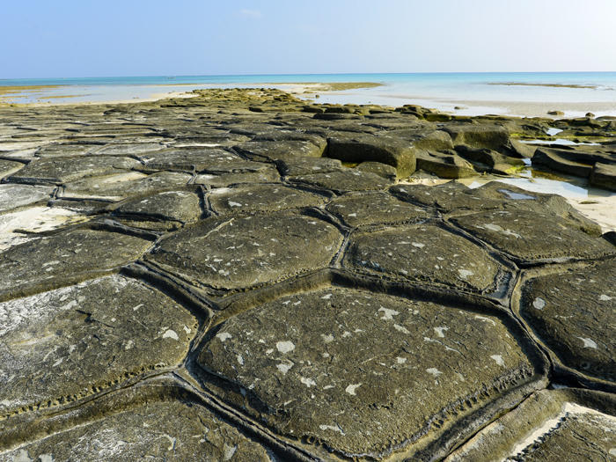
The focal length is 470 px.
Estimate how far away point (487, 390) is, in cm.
178.1
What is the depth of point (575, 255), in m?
2.375
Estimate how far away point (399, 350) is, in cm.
187.8
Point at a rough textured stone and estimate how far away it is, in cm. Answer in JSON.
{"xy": [363, 367], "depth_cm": 182.3}
